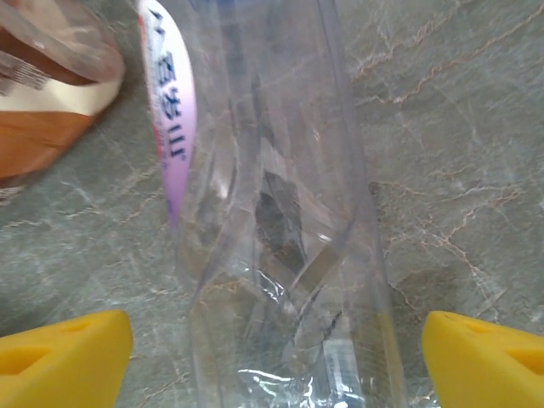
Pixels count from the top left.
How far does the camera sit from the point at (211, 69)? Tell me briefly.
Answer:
It's 12.9 cm away.
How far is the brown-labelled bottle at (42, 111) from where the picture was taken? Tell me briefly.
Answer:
The camera is 9.6 cm from the brown-labelled bottle at (42, 111).
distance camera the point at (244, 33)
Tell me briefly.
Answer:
It's 12.7 cm away.
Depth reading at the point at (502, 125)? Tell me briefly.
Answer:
Around 11.0 cm.
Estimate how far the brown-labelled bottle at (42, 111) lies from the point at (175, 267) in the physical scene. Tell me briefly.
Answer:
Approximately 6.8 cm.
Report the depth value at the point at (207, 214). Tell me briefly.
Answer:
Somewhere near 12.7 cm.
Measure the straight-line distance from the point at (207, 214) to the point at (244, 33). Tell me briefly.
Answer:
I get 7.1 cm.
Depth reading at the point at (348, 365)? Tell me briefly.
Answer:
11.6 cm, roughly.
